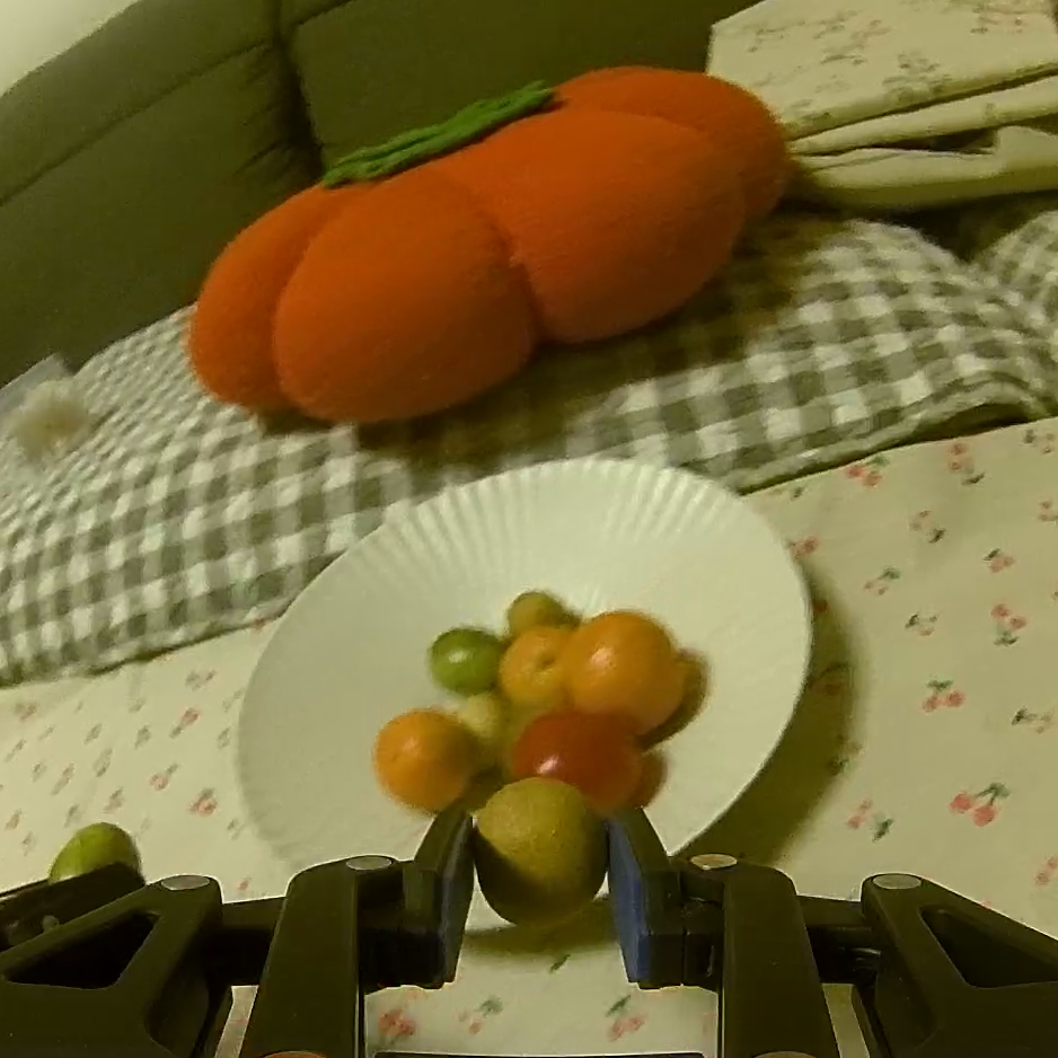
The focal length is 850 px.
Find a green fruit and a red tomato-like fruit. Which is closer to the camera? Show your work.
Green fruit: pixel (461, 661), depth ≈ 31.6 cm
Red tomato-like fruit: pixel (593, 752), depth ≈ 24.3 cm
Depths: 24.3 < 31.6
Closer: red tomato-like fruit
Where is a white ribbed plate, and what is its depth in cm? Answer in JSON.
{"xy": [599, 534], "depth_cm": 34.5}
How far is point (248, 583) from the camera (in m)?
0.423
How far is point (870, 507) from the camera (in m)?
0.325
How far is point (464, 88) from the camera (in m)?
0.723
